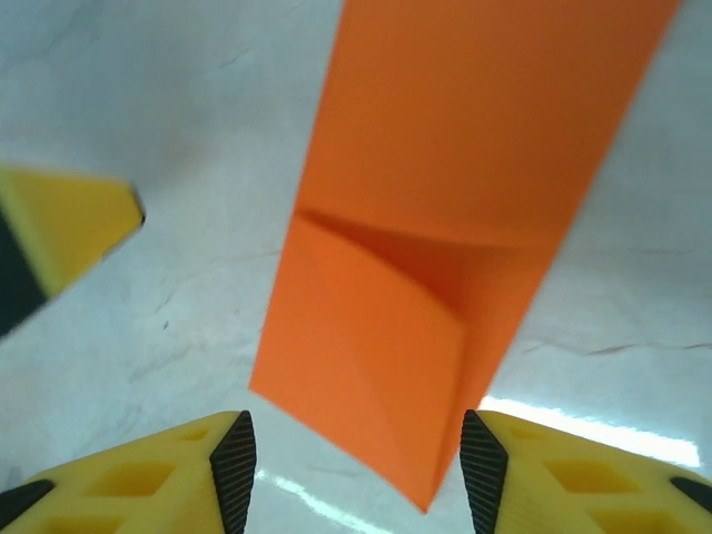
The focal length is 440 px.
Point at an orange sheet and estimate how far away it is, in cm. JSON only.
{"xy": [471, 114], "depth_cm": 13.7}
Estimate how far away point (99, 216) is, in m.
0.13
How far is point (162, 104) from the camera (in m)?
0.20
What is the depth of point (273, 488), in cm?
21.4
